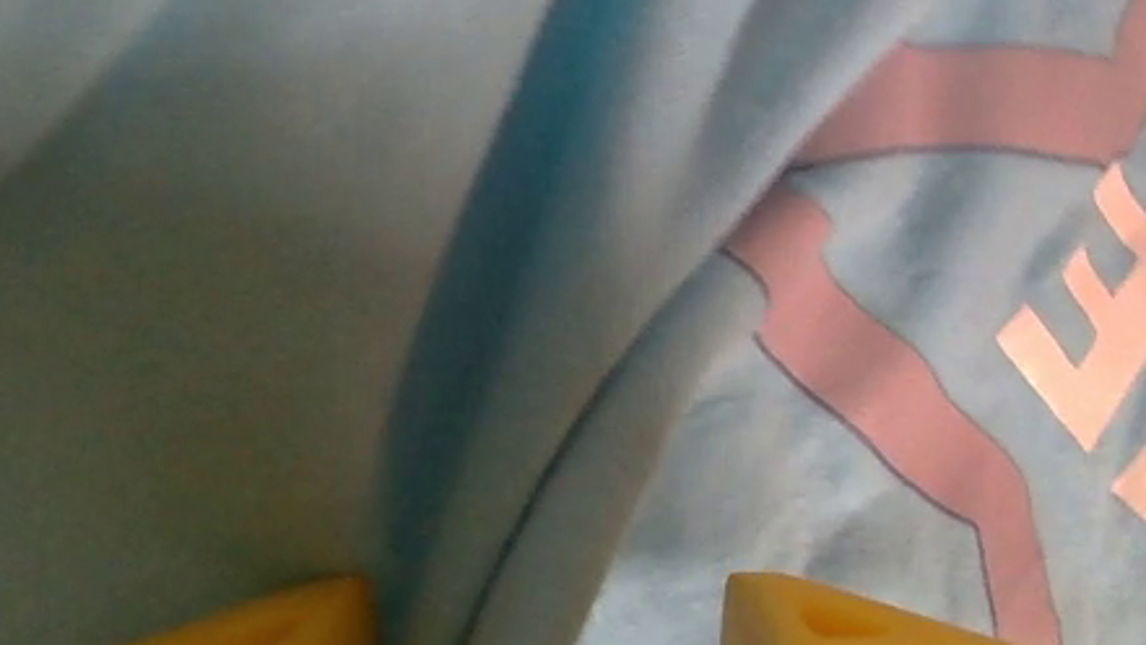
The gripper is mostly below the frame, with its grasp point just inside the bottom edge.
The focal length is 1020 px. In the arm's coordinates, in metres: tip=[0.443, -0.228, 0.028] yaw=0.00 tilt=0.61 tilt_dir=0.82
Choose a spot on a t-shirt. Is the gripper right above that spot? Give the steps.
T-shirt: at (162, 144)
Where the gripper would land: (550, 619)
Offset right in the image ≈ -0.033 m
Offset up in the image ≈ 0.044 m
Image right, in the arm's axes = (cos(yaw), sin(yaw)) = (cos(0.00), sin(0.00)) = (1.000, 0.000)
Image up, in the arm's axes = (-sin(yaw), cos(yaw)) = (0.000, 1.000)
Move = offset right × image right + offset up × image up = -0.033 × (1.000, 0.000) + 0.044 × (0.000, 1.000) = (-0.033, 0.044) m
Goal = tip + move = (0.443, -0.228) + (-0.033, 0.044) = (0.410, -0.184) m
Distance to move = √((-0.033)² + 0.044²) = 0.055 m
Lined up (within 0.02 m)? 0.055 ≥ 0.02, so no
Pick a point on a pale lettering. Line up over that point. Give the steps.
Pale lettering: at (1103, 360)
Where the gripper would land: (550, 619)
Offset right in the image ≈ 0.087 m
Offset up in the image ≈ 0.017 m
Image right, in the arm's axes = (cos(yaw), sin(yaw)) = (cos(0.00), sin(0.00)) = (1.000, 0.000)
Image up, in the arm's axes = (-sin(yaw), cos(yaw)) = (0.000, 1.000)
Move = offset right × image right + offset up × image up = 0.087 × (1.000, 0.000) + 0.017 × (0.000, 1.000) = (0.087, 0.017) m
Goal = tip + move = (0.443, -0.228) + (0.087, 0.017) = (0.530, -0.211) m
Distance to move = √(0.087² + 0.017²) = 0.089 m
Lined up before moving (within 0.02 m)? 0.089 ≥ 0.02, so no
